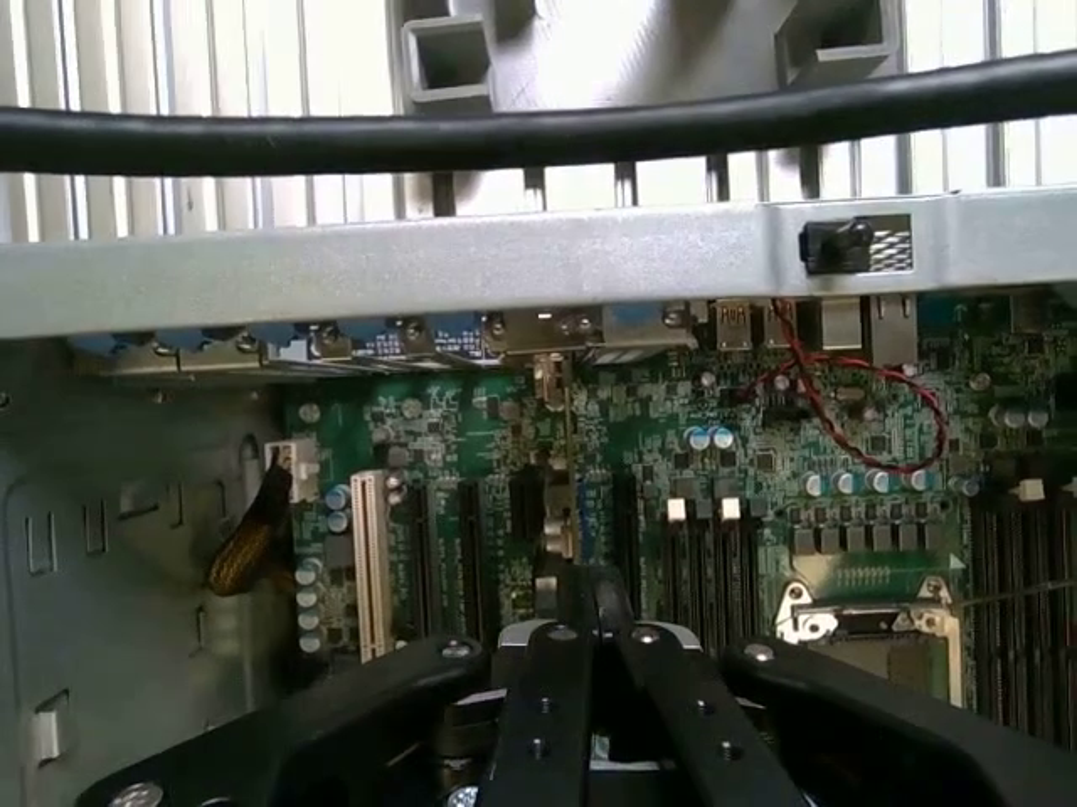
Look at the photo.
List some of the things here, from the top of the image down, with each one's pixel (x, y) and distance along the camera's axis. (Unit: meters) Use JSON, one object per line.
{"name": "gray metal bracket", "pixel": [822, 42], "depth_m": 0.260}
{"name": "black plastic latch", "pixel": [825, 247], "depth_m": 0.114}
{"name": "red wire", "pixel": [801, 360], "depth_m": 0.254}
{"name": "black memory slot", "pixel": [527, 488], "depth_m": 0.267}
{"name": "white expansion slot", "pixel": [367, 488], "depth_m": 0.258}
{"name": "green motherboard", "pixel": [716, 495], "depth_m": 0.263}
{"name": "black memory slot", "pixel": [699, 523], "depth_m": 0.262}
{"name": "black memory slot", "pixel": [625, 525], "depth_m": 0.264}
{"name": "black memory slot", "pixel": [748, 528], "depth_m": 0.262}
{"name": "black memory slot", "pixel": [682, 537], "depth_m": 0.263}
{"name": "black memory slot", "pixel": [668, 553], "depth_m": 0.265}
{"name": "black memory slot", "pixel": [985, 564], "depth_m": 0.263}
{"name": "black memory slot", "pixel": [426, 565], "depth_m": 0.266}
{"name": "black memory slot", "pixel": [726, 574], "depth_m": 0.264}
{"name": "black memory slot", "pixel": [1013, 611], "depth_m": 0.264}
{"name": "black memory slot", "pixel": [712, 616], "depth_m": 0.265}
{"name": "black memory slot", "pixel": [482, 621], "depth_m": 0.266}
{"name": "black memory slot", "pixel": [1044, 683], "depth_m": 0.264}

